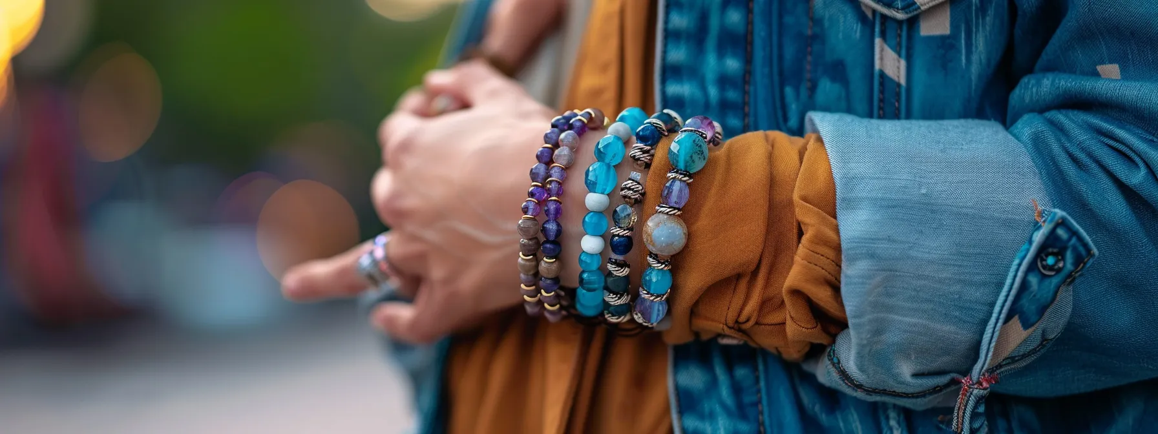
<question>The denim cuff at (922, 249) and the surface at (422, 172): how much farther off is the second one? Tell me briefly.</question>
<answer>I'd say 9.7 cm.</answer>
<question>How far is the denim cuff at (922, 249) from the beaded bracelet at (554, 204)? Tell me briefly.</question>
<answer>approx 14.9 cm</answer>
<question>Which one is closer up, the surface at (983, 365) or the beaded bracelet at (554, 204)? Tell me briefly.</question>
<answer>That's the surface at (983, 365).</answer>
<question>quick check: the surface at (802, 59) or the surface at (892, 177) closer to cam? Tell me briefly.</question>
<answer>The surface at (892, 177) is the nearer one.</answer>
<question>Give an estimate of the distance between the surface at (983, 365) and the surface at (422, 172). Tell me briefly.</question>
<answer>Just about 26.5 cm.</answer>
<question>I'm wondering how far the surface at (892, 177) is from the surface at (802, 59). Tell me briefly.</question>
<answer>Best guess: 9.7 cm.</answer>
